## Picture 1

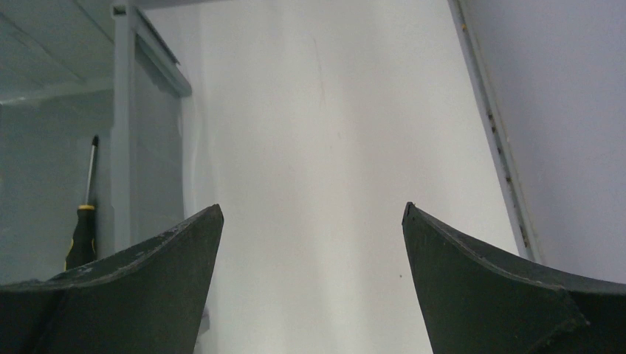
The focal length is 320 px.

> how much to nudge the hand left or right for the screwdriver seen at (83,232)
left 29.0 cm
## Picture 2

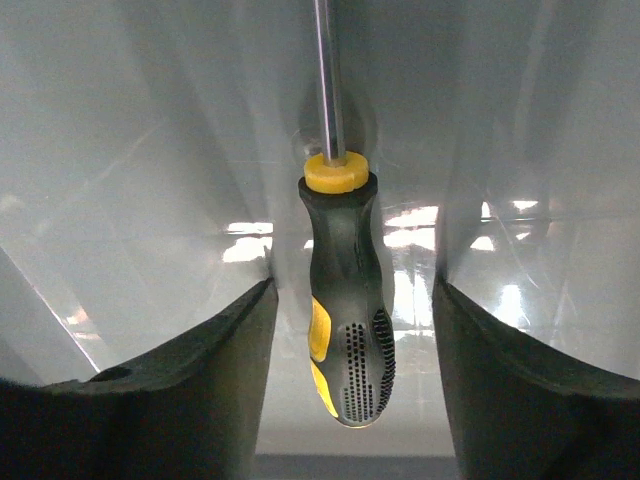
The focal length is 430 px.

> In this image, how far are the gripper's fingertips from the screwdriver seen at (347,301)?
2.4 cm
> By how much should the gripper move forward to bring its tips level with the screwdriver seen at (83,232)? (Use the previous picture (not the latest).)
11.4 cm
